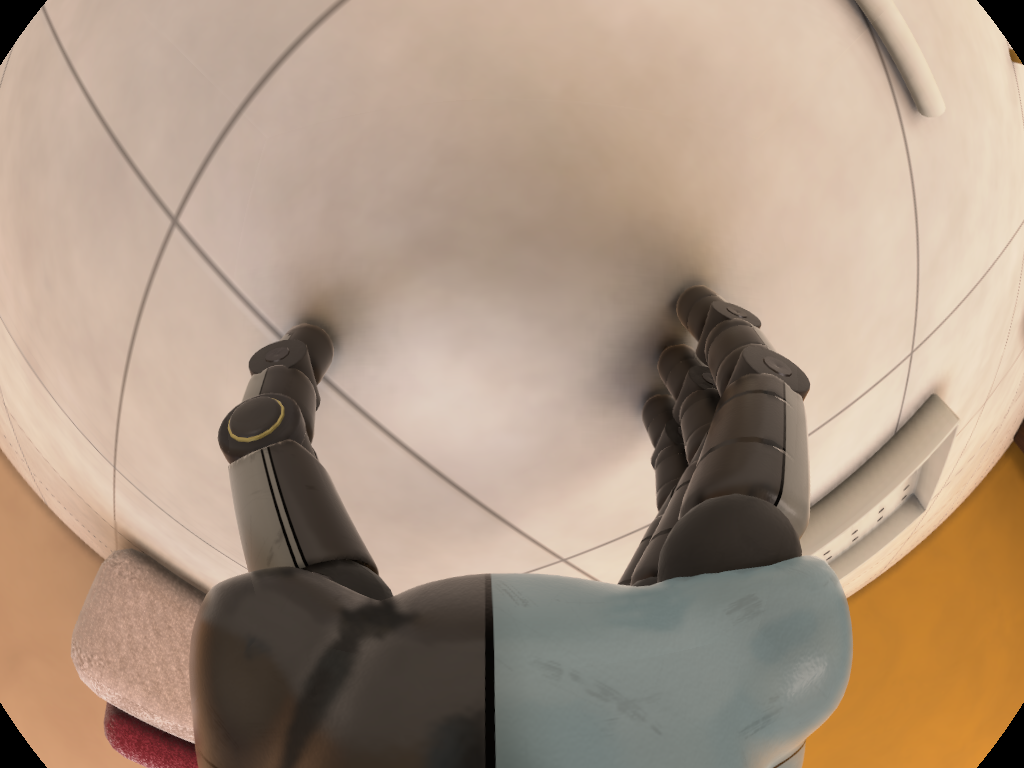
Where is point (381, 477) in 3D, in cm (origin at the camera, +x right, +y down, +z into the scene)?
(-8.3, 5.9, 21.6)

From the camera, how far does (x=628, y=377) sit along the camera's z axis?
176 mm

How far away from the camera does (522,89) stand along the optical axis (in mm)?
101

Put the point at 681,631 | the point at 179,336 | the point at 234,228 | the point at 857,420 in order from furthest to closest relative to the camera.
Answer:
the point at 857,420 > the point at 179,336 > the point at 234,228 > the point at 681,631

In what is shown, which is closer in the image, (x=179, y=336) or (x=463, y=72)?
(x=463, y=72)

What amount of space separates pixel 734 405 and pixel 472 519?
8.24 inches

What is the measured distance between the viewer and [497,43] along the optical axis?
8.9cm

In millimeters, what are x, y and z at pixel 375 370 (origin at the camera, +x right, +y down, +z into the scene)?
(-67, -7, 169)

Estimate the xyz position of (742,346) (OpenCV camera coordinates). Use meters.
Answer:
(0.070, -0.011, 0.095)

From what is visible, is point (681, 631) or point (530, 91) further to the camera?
point (530, 91)

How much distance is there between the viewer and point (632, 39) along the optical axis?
0.086 meters

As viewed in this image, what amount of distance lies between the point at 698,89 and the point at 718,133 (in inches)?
0.80

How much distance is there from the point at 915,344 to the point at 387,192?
388mm

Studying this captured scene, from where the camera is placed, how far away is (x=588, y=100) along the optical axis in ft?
0.338

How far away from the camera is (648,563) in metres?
0.074

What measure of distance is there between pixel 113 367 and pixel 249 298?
0.179 meters

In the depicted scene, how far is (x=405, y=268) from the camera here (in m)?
0.141

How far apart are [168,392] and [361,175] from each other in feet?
0.678

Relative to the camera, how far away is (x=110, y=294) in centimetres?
12.5

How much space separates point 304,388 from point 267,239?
75 mm

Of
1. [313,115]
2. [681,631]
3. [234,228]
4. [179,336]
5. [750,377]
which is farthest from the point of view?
[179,336]

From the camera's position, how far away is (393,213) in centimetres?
12.7

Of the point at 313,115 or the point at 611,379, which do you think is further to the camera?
the point at 611,379
